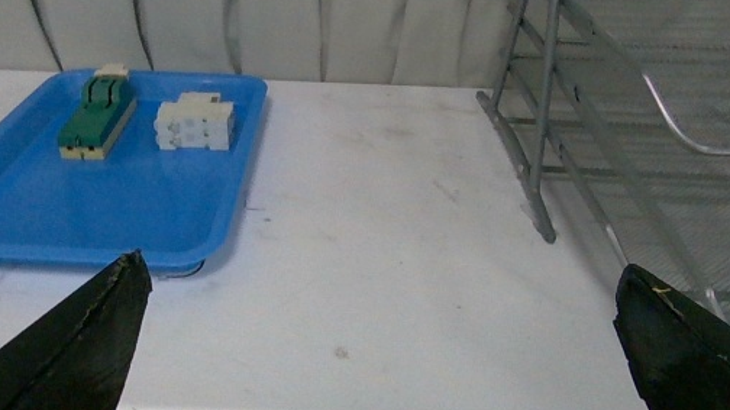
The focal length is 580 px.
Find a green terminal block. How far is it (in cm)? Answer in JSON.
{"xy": [87, 136], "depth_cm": 58.2}
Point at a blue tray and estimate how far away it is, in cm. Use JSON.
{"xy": [13, 202], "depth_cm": 53.2}
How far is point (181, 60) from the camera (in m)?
0.74
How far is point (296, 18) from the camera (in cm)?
68.8
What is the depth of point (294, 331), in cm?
41.3
